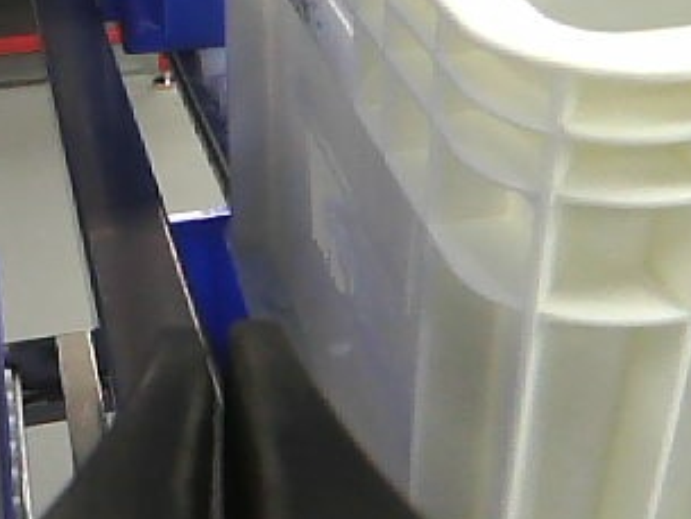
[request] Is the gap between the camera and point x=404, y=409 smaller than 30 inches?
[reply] Yep
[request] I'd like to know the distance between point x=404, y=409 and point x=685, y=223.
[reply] 3.7 inches
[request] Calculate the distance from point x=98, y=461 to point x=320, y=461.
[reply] 0.7 inches
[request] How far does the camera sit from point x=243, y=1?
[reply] 14.4 inches
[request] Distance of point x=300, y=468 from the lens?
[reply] 3.6 inches
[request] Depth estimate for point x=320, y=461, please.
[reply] 3.6 inches
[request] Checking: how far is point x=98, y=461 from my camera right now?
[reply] 3.6 inches
